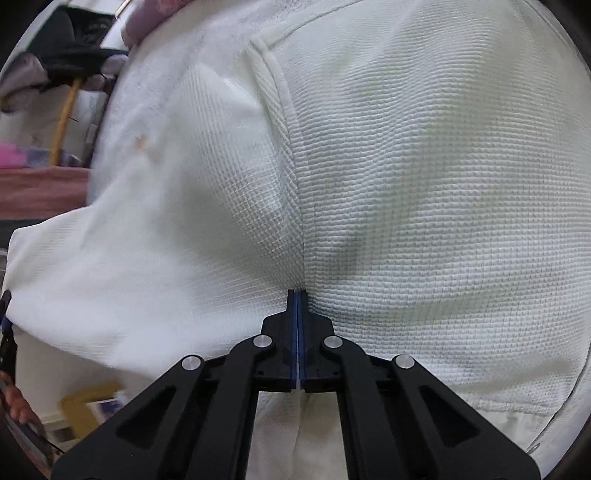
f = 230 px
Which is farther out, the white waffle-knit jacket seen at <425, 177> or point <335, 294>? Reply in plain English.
Point <335, 294> is farther.
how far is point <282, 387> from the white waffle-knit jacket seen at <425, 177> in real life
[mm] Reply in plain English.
About 105 mm, straight-line.
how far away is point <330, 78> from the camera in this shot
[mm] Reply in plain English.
The camera is 100 mm from point <330, 78>.
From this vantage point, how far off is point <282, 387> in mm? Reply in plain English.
I'd say 71 mm.
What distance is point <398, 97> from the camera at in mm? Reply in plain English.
Maybe 87 mm.
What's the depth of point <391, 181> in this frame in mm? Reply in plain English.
94 mm, roughly.
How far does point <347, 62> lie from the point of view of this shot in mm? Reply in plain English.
94 mm from the camera.
